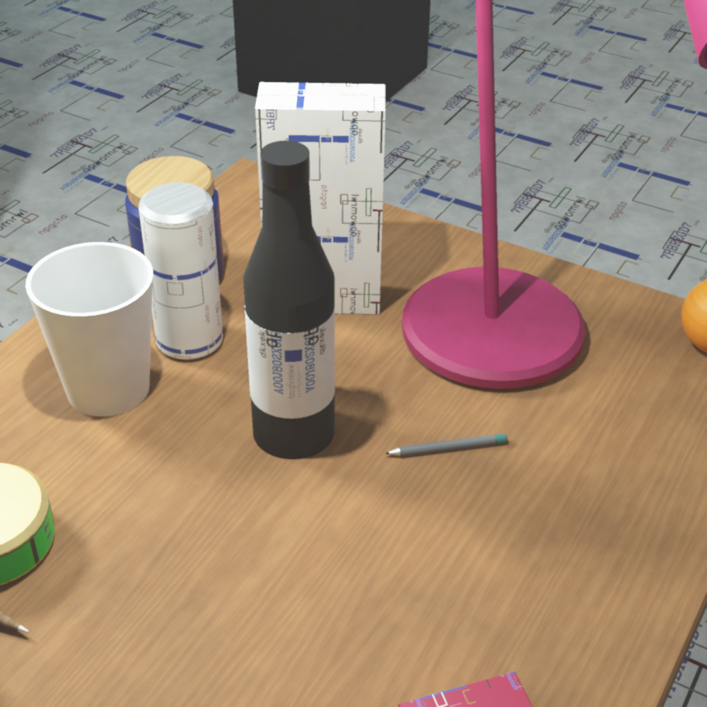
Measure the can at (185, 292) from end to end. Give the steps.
Actual span ≈ 13.9 cm
Edges: (172, 182), (194, 358)
Apparent span = √((194 − 172)² + (358 − 182)²) = 177 px
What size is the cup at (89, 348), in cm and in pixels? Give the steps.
Actual span ≈ 12.6 cm
Edges: (89, 243), (89, 414)
Apparent span = 414 − 243 = 171 px
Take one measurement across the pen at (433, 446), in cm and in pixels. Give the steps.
Actual span ≈ 8.8 cm
Edges: (385, 453), (506, 438)
Apparent span = √((506 − 385)² + (453 − 438)²) = 122 px
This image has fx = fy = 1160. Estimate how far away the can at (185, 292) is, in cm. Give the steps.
Depth = focal length × actual span / apparent span = 1160 × 13.9 / 177 = 91.1 cm
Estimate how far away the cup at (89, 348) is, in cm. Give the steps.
Depth = focal length × actual span / apparent span = 1160 × 12.6 / 171 = 85.5 cm
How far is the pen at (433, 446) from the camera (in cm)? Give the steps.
Depth = focal length × actual span / apparent span = 1160 × 8.8 / 122 = 83.7 cm
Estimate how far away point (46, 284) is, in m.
0.836
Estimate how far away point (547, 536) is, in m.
0.773
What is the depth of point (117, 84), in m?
2.808
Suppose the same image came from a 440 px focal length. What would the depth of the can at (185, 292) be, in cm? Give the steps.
Depth = focal length × actual span / apparent span = 440 × 13.9 / 177 = 34.6 cm
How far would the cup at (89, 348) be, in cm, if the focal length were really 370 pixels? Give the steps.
Depth = focal length × actual span / apparent span = 370 × 12.6 / 171 = 27.3 cm
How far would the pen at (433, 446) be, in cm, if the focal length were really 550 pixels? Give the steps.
Depth = focal length × actual span / apparent span = 550 × 8.8 / 122 = 39.7 cm
